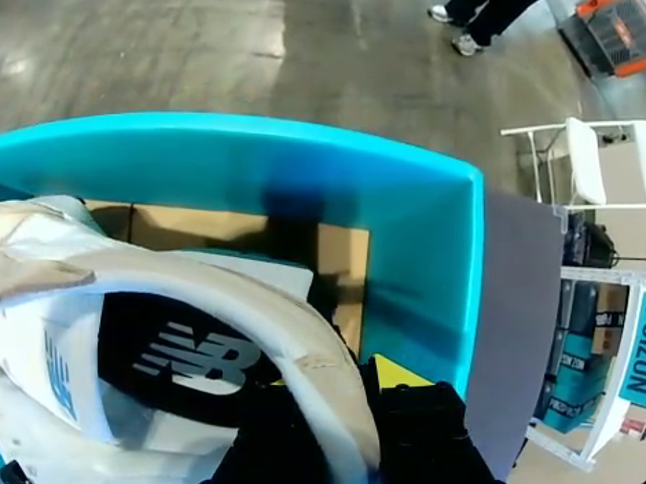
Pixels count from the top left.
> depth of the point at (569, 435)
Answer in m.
Maybe 0.767 metres.
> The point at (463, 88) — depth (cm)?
Estimated at 120.2 centimetres.
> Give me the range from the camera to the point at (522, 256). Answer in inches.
Its depth is about 11.9 inches.
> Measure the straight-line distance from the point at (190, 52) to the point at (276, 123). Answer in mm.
Just about 1262 millimetres.
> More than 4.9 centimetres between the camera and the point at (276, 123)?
Yes.
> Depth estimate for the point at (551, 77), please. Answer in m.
1.423 metres, roughly.
